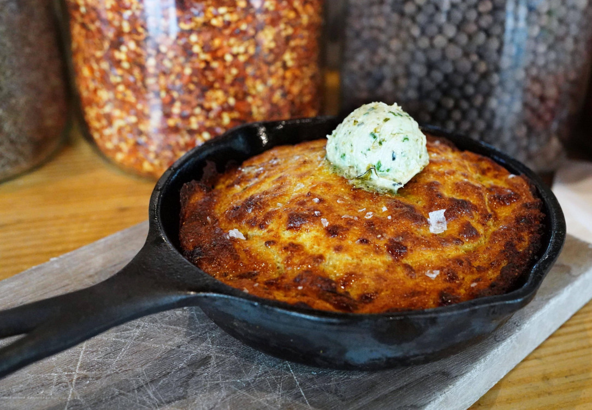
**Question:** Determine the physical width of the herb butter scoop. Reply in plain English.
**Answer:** Just about 42 mm.

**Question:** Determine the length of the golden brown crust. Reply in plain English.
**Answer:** around 142 mm

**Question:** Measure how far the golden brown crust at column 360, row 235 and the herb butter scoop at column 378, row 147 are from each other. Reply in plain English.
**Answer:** About 43 mm.

